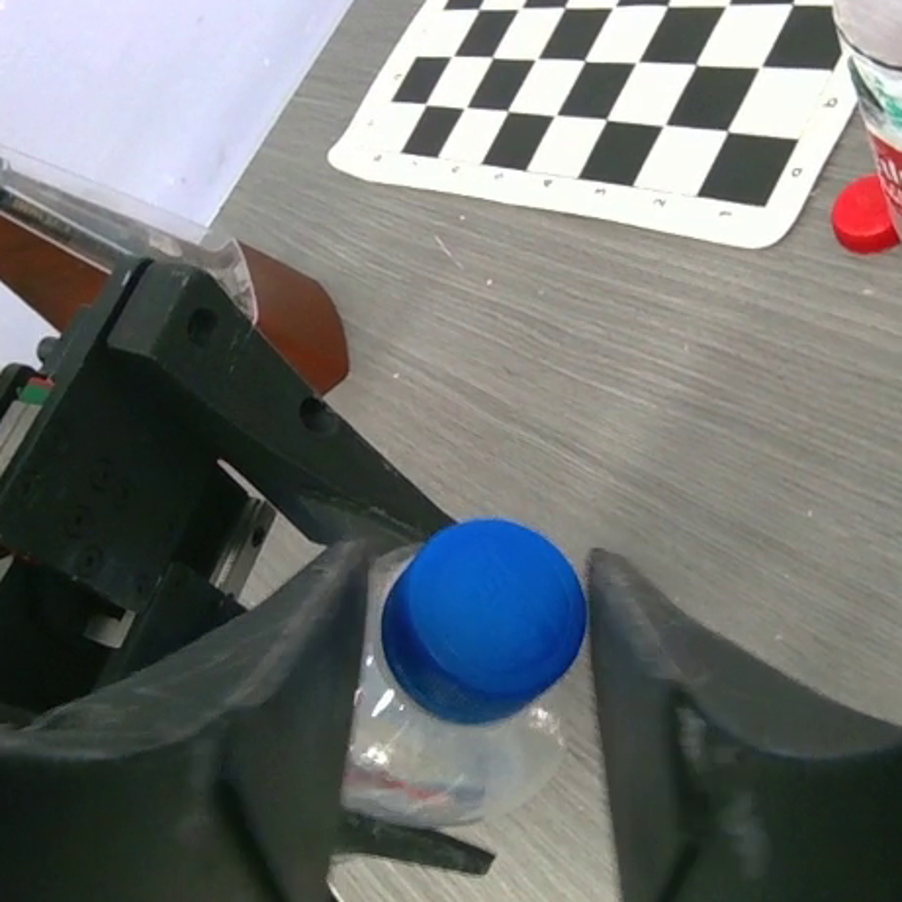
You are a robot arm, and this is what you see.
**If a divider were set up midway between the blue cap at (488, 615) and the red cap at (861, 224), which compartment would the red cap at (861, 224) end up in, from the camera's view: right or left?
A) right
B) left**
A

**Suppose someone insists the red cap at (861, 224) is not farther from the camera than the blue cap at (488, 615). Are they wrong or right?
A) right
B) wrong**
B

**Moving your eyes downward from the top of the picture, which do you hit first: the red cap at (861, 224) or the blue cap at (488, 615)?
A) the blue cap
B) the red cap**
B

